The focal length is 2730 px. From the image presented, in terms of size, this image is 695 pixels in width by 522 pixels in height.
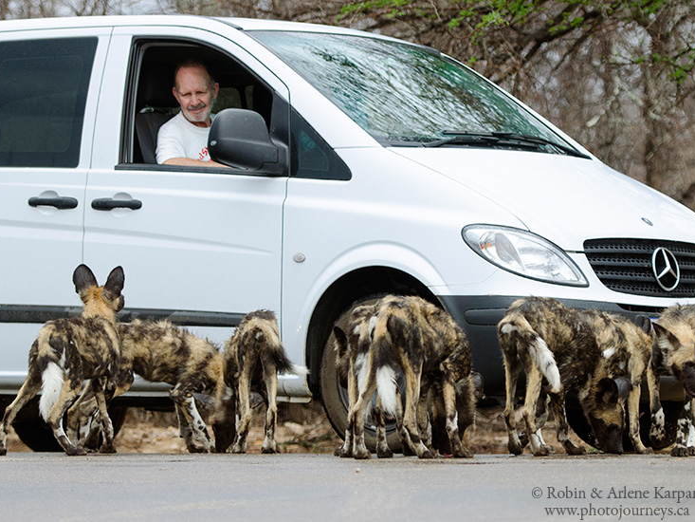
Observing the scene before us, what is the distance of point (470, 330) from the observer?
13.8 m

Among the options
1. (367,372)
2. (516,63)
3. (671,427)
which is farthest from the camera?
(516,63)

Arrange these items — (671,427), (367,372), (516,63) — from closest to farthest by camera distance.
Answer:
1. (367,372)
2. (671,427)
3. (516,63)

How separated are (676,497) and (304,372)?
523 centimetres

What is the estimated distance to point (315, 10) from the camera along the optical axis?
25391mm

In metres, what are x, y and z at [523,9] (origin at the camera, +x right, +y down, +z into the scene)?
(1.51, -2.15, 23.41)

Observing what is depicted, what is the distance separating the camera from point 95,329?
1463 centimetres

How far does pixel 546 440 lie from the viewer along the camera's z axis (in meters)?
21.0

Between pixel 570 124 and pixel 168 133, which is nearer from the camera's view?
pixel 168 133

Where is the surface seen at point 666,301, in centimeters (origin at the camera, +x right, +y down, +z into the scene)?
(168, 21, 1440)

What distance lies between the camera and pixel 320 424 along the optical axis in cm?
2127

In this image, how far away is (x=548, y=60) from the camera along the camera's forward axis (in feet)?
84.3

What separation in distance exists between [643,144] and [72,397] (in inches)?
522

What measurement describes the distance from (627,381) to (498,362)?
953 millimetres

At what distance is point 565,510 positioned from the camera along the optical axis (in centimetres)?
910

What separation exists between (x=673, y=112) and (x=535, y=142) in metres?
9.82

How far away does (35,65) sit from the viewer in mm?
16923

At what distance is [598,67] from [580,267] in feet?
39.1

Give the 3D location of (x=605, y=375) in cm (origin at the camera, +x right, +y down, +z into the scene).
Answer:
(136, 60, 1440)

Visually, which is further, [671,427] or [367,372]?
[671,427]

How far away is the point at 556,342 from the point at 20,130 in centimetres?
438

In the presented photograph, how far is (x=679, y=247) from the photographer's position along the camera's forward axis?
14.8 m

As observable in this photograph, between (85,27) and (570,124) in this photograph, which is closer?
(85,27)
